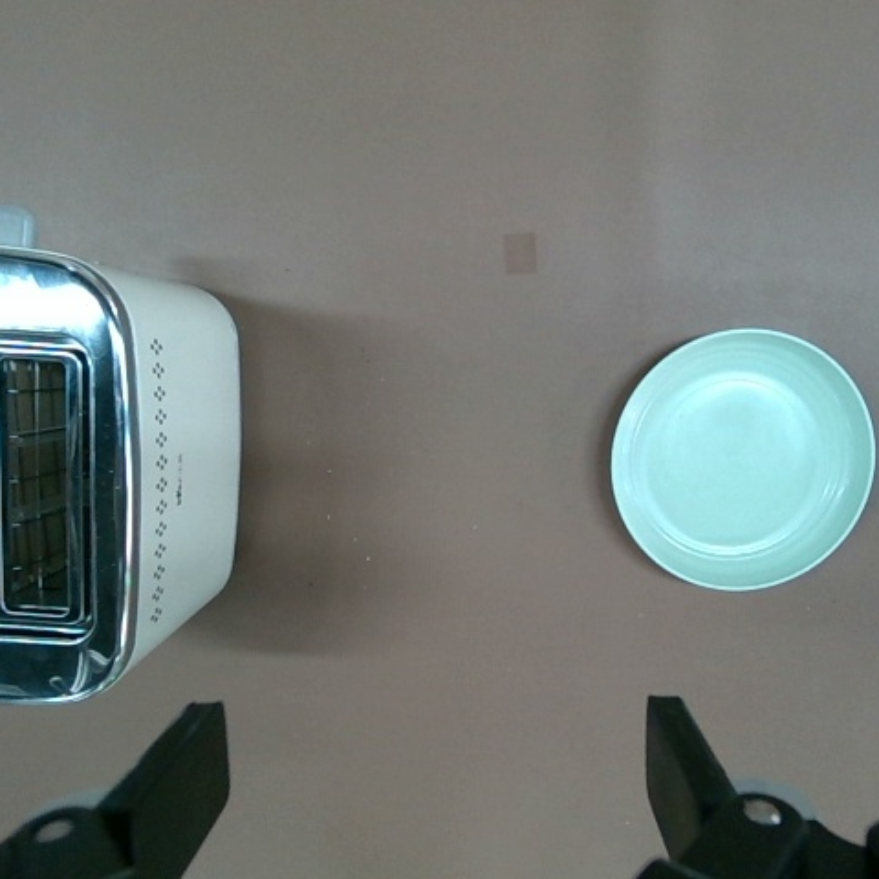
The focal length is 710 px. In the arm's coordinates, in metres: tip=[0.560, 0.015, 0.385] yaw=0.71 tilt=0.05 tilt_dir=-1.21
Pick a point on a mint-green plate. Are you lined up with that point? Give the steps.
Mint-green plate: at (742, 458)
Where the gripper would land: (481, 458)
Gap right in the picture: about 0.202 m
Gap up in the picture: about -0.002 m
Picture right, in the arm's axes = (cos(yaw), sin(yaw)) = (cos(0.71), sin(0.71)) = (0.758, 0.652)
Picture up, in the arm's axes = (-sin(yaw), cos(yaw)) = (-0.652, 0.758)
Move = gap right * picture right + gap up * picture up = 0.202 * (0.758, 0.652) + (-0.002) * (-0.652, 0.758) = (0.154, 0.130) m
Goal = tip + move = (0.560, 0.015) + (0.154, 0.130) = (0.714, 0.145) m
Distance to move = sqrt(0.154^2 + 0.130^2) = 0.202 m
Lined up (within 0.02 m)? 0.202 >= 0.02, so no
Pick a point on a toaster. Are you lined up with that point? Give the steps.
Toaster: at (96, 374)
Where the gripper would land: (481, 458)
Gap right in the picture: about -0.194 m
Gap up in the picture: about 0.075 m
Picture right, in the arm's axes = (cos(yaw), sin(yaw)) = (cos(0.71), sin(0.71)) = (0.758, 0.652)
Picture up, in the arm's axes = (-sin(yaw), cos(yaw)) = (-0.652, 0.758)
Move = gap right * picture right + gap up * picture up = -0.194 * (0.758, 0.652) + 0.075 * (-0.652, 0.758) = (-0.196, -0.070) m
Goal = tip + move = (0.560, 0.015) + (-0.196, -0.070) = (0.364, -0.055) m
Distance to move = sqrt((-0.196)^2 + (-0.070)^2) = 0.208 m
Lined up (within 0.02 m)? 0.208 >= 0.02, so no
